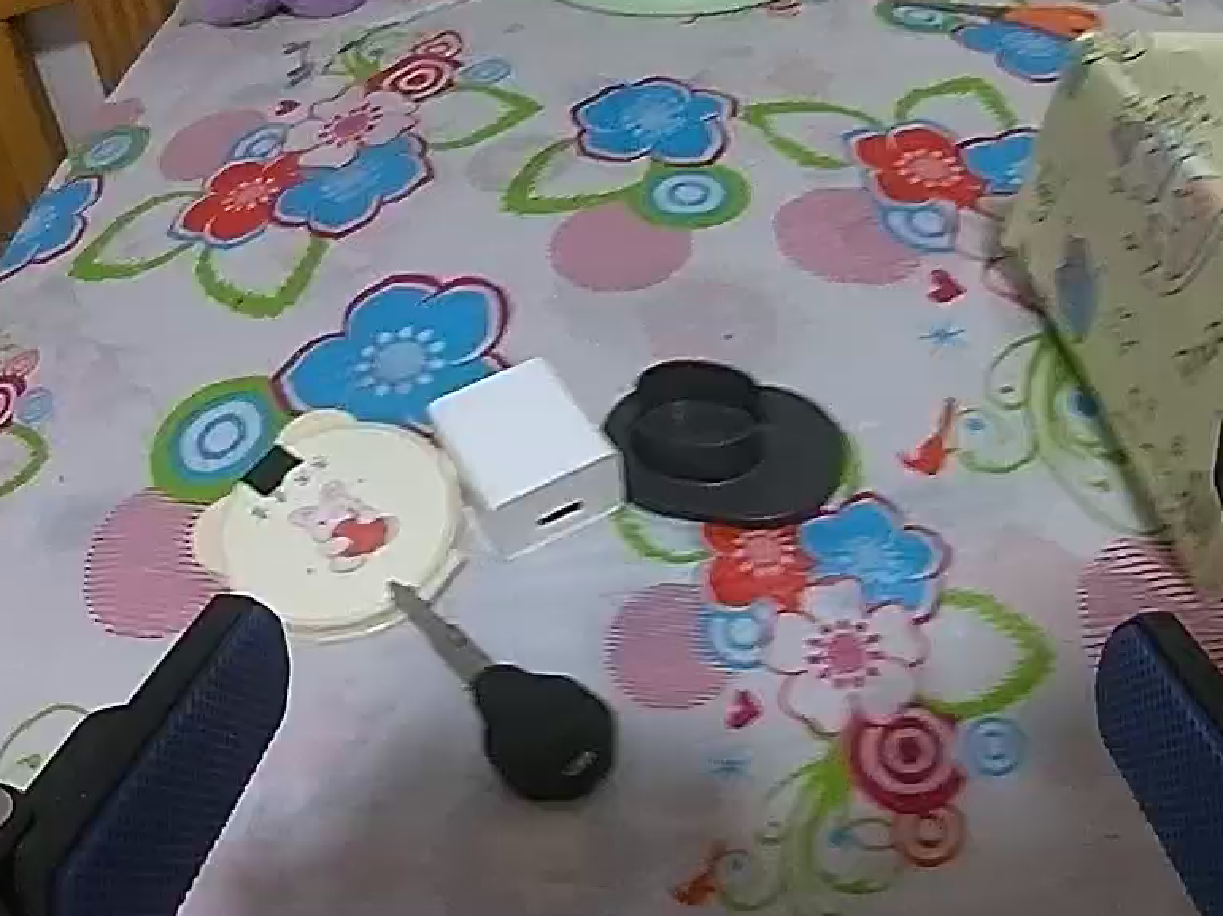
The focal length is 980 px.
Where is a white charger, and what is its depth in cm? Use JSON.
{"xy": [537, 465], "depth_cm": 25.6}
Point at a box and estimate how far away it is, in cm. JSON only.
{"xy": [1182, 151], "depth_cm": 22.9}
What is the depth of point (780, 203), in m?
0.385
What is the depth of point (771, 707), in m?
0.226
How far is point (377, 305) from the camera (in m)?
0.344
